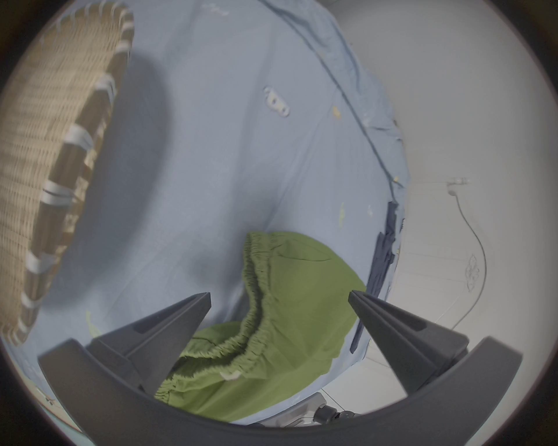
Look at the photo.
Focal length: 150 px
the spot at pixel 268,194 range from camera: 0.182m
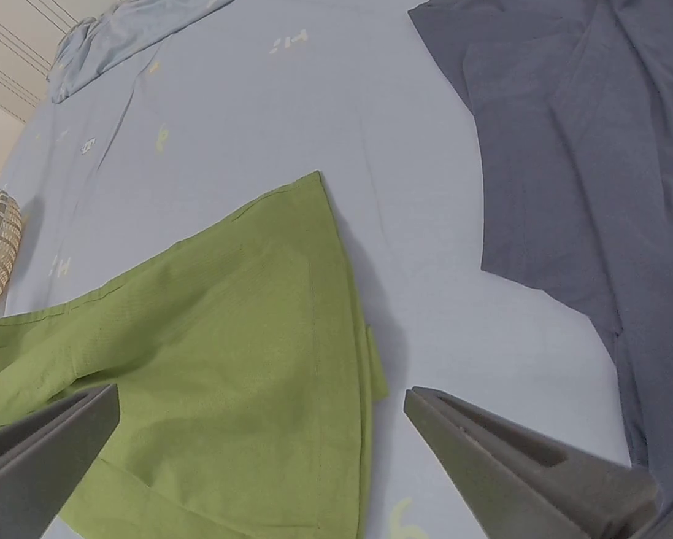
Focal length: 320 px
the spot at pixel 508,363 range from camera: 0.165m
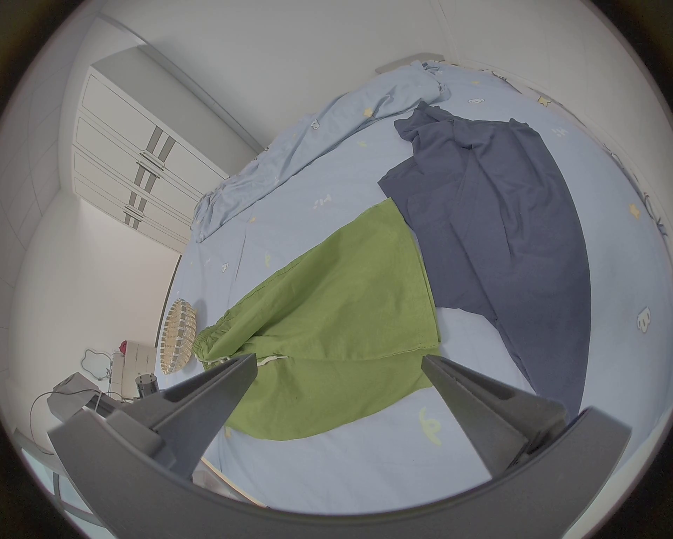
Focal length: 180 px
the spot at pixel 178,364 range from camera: 0.415m
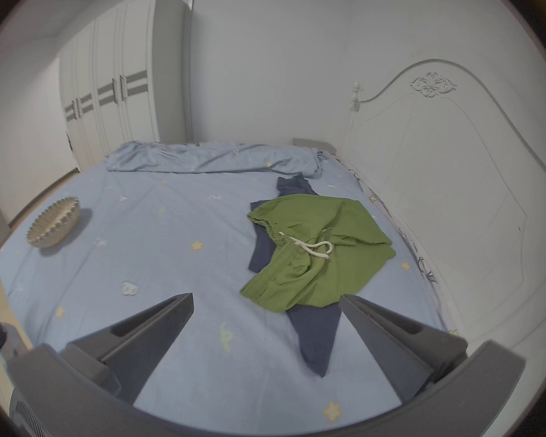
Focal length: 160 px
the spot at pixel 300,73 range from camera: 1.213m
